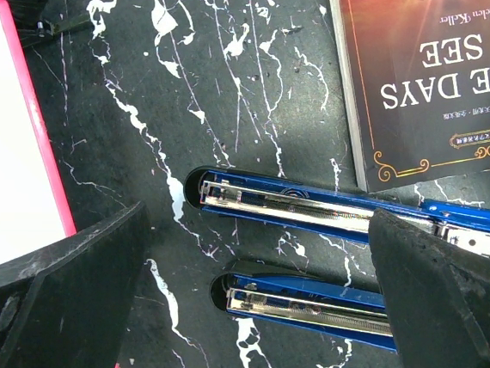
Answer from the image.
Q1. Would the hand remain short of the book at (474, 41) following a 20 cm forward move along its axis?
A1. no

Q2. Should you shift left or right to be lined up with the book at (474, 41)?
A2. Right, judging by the image.

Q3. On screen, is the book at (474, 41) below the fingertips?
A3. No.

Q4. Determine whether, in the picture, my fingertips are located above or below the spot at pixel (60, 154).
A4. In the picture, the fingertips are below the spot at pixel (60, 154).

